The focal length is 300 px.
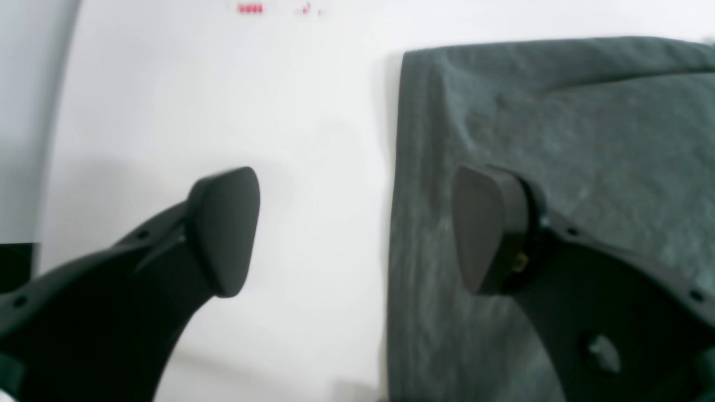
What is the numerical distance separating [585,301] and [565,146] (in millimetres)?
159

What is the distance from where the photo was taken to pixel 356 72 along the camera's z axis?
226 mm

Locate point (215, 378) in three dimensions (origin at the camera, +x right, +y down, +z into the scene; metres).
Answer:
(-0.110, 0.130, 0.224)

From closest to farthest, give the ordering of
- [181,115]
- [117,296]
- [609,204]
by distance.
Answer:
[117,296], [609,204], [181,115]

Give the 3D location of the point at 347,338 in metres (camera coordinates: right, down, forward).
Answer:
(-0.011, 0.092, 0.207)

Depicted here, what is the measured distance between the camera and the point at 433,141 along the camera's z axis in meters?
0.206

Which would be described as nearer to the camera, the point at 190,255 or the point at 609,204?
the point at 190,255

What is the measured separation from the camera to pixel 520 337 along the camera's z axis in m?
0.181

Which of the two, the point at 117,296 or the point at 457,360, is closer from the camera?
the point at 117,296

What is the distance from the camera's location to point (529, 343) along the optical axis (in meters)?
0.179

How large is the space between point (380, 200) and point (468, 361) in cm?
11.6

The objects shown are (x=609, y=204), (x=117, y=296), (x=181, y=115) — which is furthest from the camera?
(x=181, y=115)

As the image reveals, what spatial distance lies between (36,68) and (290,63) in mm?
287

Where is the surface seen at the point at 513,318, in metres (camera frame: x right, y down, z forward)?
(0.091, 0.070, 0.184)

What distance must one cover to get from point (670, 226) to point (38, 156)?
1.666 feet

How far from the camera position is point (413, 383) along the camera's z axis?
193 mm

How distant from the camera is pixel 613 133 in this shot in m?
0.184

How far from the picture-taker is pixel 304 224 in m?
0.221

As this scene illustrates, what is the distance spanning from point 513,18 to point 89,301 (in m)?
0.256

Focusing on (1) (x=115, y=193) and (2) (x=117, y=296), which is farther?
(1) (x=115, y=193)

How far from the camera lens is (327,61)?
0.232 meters

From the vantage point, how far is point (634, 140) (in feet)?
0.593

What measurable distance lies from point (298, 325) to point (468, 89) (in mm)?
202
